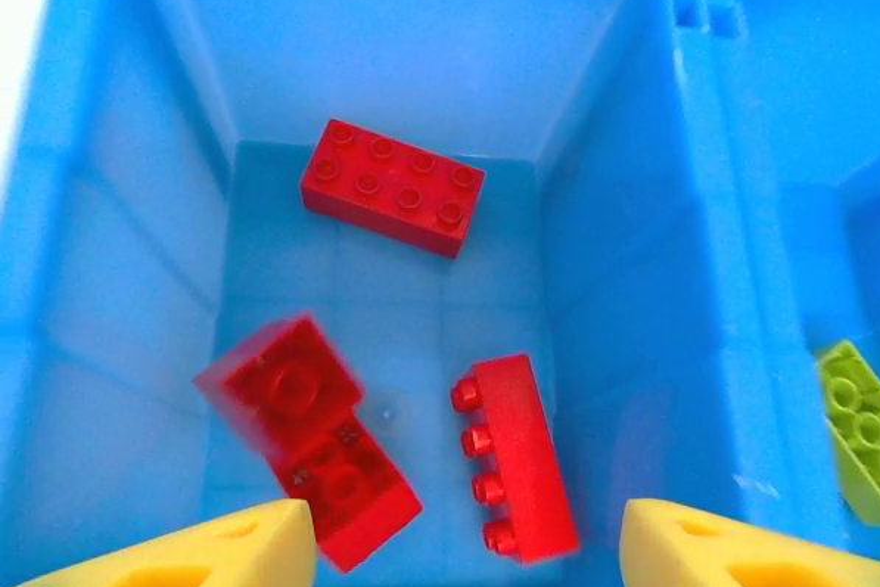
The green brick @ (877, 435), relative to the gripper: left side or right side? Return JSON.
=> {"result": "right"}
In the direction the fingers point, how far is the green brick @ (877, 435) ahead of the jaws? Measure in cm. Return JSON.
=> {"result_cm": 10.7}
